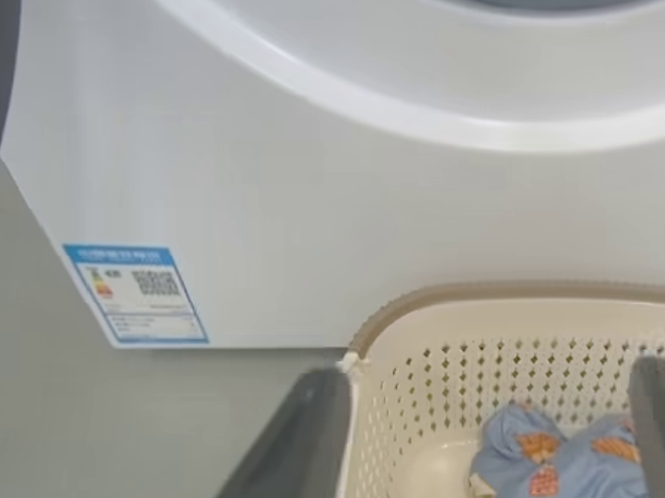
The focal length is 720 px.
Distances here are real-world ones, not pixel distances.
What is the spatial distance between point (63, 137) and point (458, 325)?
0.240 metres

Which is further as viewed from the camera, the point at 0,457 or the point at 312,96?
the point at 0,457

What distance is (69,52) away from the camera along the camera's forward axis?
0.380 metres

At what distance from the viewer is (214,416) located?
0.541 metres

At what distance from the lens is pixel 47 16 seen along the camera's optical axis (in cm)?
36.6

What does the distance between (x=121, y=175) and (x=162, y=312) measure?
125mm

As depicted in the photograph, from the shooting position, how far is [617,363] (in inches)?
17.97

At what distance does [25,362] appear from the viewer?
1.951 ft

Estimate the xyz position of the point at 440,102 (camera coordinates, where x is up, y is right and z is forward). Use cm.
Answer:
(8.0, 5.8, 39.4)

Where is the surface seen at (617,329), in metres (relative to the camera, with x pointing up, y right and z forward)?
(-0.052, 0.178, 0.438)

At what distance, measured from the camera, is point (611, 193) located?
0.406 m

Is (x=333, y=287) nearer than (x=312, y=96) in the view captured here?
No

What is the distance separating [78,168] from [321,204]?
130 millimetres

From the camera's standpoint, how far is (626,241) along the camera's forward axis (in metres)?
0.435

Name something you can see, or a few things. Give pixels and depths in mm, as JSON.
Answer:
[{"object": "basket", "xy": [586, 294], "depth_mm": 429}]

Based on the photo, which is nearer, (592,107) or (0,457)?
(592,107)

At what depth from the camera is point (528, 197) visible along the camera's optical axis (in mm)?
417

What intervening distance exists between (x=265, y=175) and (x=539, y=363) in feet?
0.690
